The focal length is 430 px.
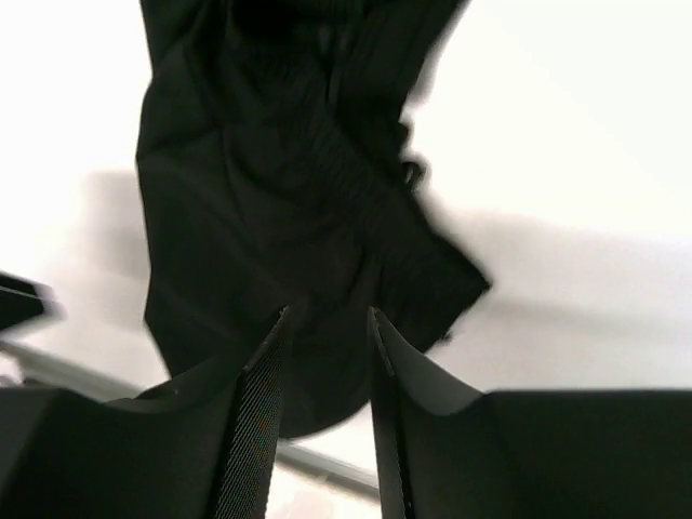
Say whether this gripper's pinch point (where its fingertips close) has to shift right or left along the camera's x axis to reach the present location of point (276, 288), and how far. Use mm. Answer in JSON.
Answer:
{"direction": "left", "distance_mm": 48}

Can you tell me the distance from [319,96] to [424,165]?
0.082 metres

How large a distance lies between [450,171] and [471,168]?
13 mm

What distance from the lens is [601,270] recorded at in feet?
0.815

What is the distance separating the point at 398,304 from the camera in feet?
0.997

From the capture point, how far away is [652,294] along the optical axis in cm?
24.1

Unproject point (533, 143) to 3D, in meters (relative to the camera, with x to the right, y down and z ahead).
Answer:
(0.108, -0.071, 0.243)

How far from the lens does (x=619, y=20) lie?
0.209 meters

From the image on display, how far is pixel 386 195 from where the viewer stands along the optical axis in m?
0.279

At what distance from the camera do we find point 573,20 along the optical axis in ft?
0.710

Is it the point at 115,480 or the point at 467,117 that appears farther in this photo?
the point at 467,117

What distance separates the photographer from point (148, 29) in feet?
1.064

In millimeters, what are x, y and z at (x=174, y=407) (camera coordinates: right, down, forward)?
(-26, 21, 63)

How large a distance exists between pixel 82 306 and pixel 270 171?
1.129ft

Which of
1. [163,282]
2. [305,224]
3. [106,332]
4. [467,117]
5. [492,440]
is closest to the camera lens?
[492,440]

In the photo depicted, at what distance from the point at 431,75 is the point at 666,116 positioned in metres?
0.125

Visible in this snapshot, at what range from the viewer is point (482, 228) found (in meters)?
0.271

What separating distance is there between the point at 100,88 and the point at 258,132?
18.5 centimetres

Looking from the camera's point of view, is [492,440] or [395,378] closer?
[492,440]

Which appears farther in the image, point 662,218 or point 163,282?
point 163,282

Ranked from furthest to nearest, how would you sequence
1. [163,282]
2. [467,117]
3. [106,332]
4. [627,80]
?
[106,332], [163,282], [467,117], [627,80]

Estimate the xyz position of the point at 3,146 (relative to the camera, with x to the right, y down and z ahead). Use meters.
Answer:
(-0.384, -0.134, 0.469)

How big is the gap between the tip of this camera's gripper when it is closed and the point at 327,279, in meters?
0.161

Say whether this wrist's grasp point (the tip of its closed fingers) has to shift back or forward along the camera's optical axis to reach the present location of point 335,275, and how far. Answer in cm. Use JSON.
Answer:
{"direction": "forward", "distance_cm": 16.0}

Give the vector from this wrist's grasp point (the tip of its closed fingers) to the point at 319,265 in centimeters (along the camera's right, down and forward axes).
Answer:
(-1.3, -1.7, 16.2)

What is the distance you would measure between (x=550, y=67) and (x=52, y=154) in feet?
1.526

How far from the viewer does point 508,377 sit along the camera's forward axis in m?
0.296
